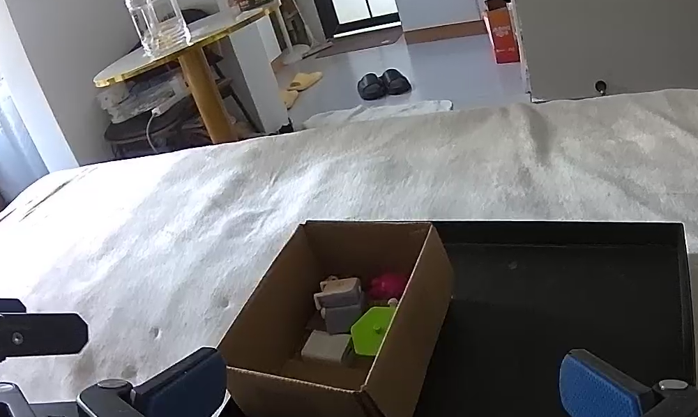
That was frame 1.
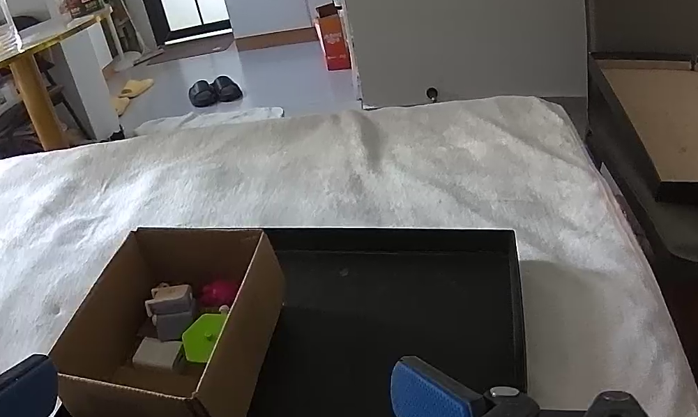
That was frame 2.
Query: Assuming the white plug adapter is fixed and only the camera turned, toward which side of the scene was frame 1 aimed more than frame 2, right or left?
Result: left
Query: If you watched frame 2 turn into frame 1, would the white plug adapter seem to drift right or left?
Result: right
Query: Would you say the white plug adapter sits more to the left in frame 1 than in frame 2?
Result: no
